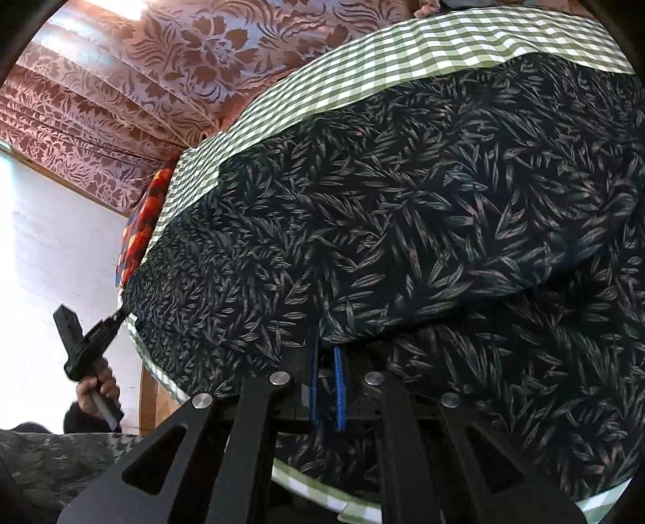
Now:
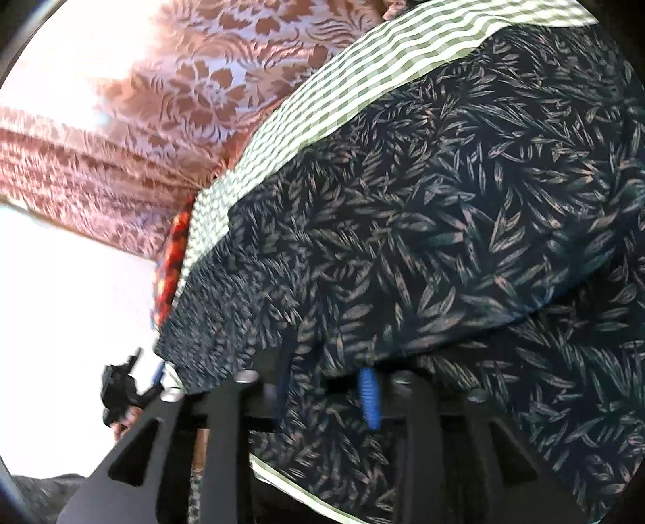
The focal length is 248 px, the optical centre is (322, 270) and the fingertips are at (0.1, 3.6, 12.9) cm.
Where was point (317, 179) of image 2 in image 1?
[327, 145]
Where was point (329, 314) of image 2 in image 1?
[325, 279]
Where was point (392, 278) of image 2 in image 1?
[406, 250]
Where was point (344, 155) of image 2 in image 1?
[357, 129]
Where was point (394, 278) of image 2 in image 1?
[408, 250]
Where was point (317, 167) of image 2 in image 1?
[328, 134]
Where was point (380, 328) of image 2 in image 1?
[392, 297]
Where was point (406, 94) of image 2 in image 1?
[427, 86]
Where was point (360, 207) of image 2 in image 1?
[368, 179]
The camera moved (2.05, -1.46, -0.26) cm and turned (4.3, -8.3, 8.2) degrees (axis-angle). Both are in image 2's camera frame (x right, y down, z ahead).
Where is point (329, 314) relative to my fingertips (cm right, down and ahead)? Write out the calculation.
Same point in image 1: (325, 279)
Lens distortion: small
With the camera's turn undone = (325, 279) rotated by (-4.3, 8.3, -8.2) degrees = (364, 295)
Disparity in x = 364 − 329 = 35 px
Pixels from centre = 364 − 322 = 42 px
Depth = (focal length × move right − pixels from centre × move ahead) ÷ disparity = (248 × 2.05 − 42 × (-0.26)) ÷ 35 = (508.4 − (-10.92)) ÷ 35 = 519.32 ÷ 35 = 14.8 cm
Right of the camera = (x − centre x) × depth ÷ focal length = (329 − 322) × 14.8 ÷ 248 = 0.4 cm
Down from the camera = (y − centre y) × depth ÷ focal length = (314 − 270) × 14.8 ÷ 248 = 2.6 cm
Offset = (right, down, depth) − fingertips = (0.4, 2.6, 14.8) − (0.1, 3.6, 12.9) = (0.3, -1.0, 1.9) cm
If I closed now, would that point be between the fingertips? no
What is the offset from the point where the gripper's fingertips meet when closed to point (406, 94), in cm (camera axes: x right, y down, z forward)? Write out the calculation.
Same point in image 1: (427, 86)
Lens distortion: too large to triangulate
Depth ≈ 16.0 cm
Right of the camera ≈ 7.0 cm
Down from the camera ≈ -14.7 cm
Offset = (right, down, depth) − fingertips = (7.0, -14.7, 16.0) − (0.1, 3.6, 12.9) = (6.9, -18.3, 3.1) cm
If I closed now, would that point be between the fingertips? no
